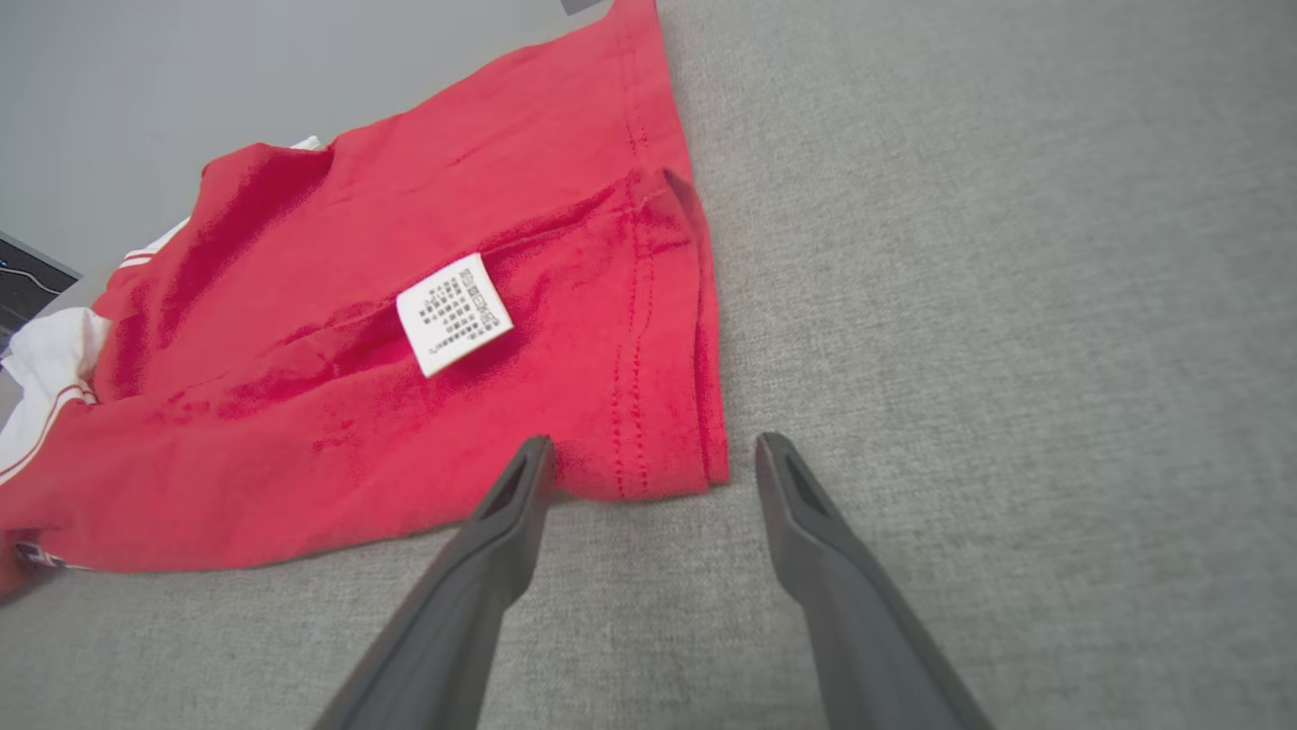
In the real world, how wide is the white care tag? 25 mm
